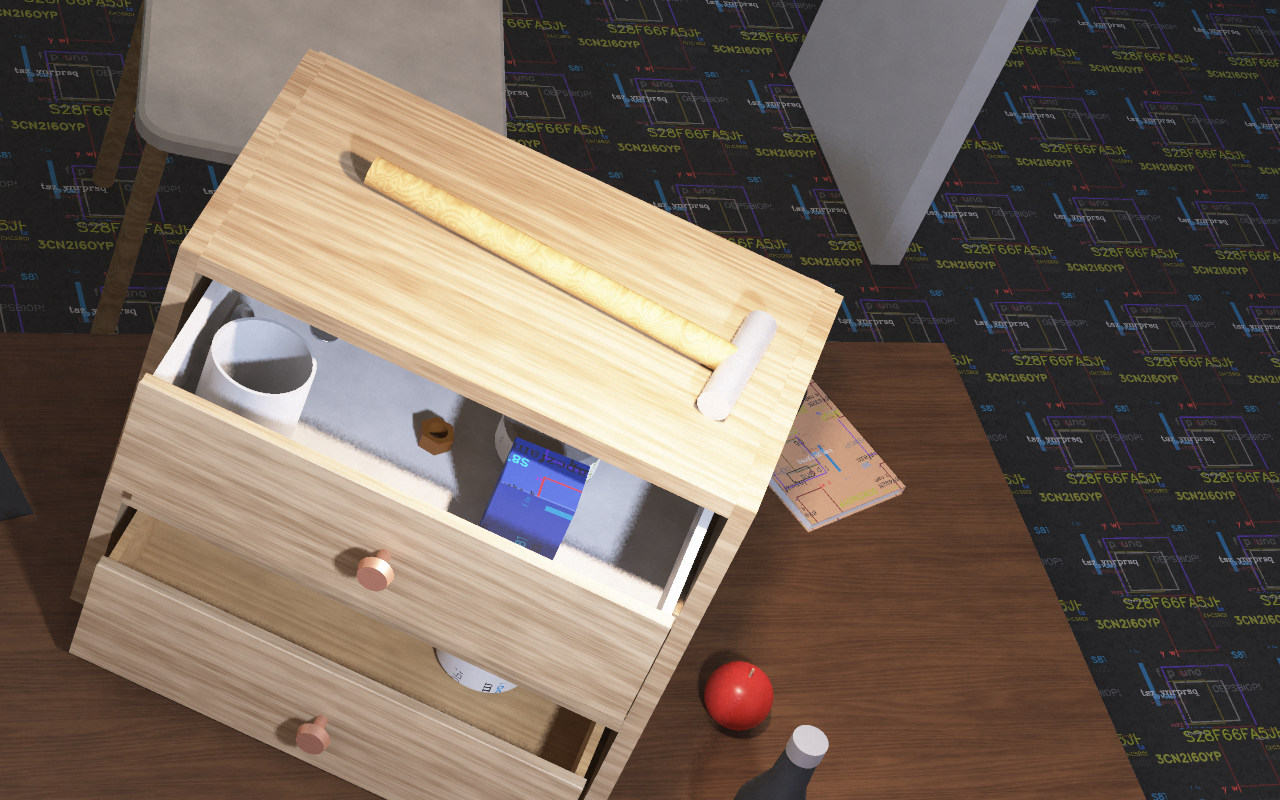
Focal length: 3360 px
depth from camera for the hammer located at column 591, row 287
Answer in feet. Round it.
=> 9
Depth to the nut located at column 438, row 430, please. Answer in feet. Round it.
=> 9
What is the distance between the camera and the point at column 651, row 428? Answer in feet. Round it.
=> 8
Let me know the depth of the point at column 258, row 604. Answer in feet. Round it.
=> 9
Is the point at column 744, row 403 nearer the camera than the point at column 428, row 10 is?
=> Yes
